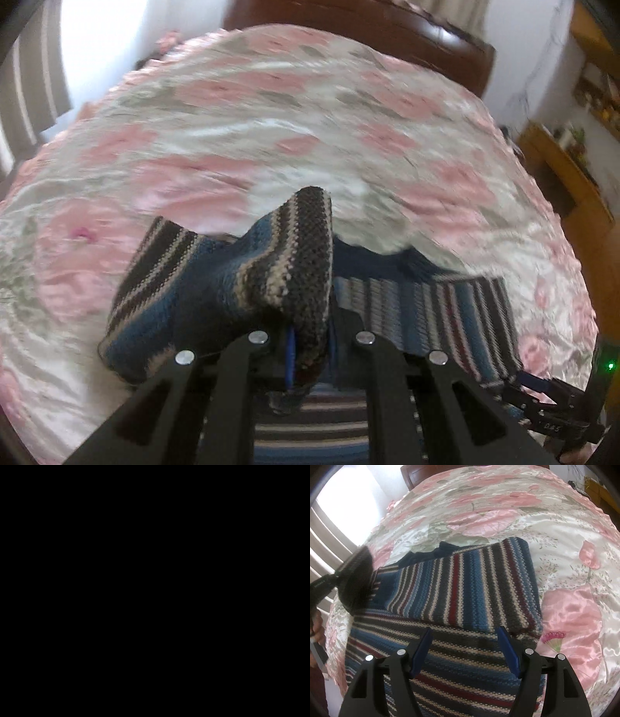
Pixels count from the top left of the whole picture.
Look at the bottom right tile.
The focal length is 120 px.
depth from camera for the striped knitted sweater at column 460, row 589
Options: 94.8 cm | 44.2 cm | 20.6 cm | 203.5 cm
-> 20.6 cm
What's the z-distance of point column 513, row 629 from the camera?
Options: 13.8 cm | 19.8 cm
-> 13.8 cm
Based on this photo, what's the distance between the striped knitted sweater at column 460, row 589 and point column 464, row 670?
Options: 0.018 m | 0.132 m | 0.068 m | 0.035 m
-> 0.132 m
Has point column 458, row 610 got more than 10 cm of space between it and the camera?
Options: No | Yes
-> Yes
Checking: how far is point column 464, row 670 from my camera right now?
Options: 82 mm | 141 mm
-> 141 mm
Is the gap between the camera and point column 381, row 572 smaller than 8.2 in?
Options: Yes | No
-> No
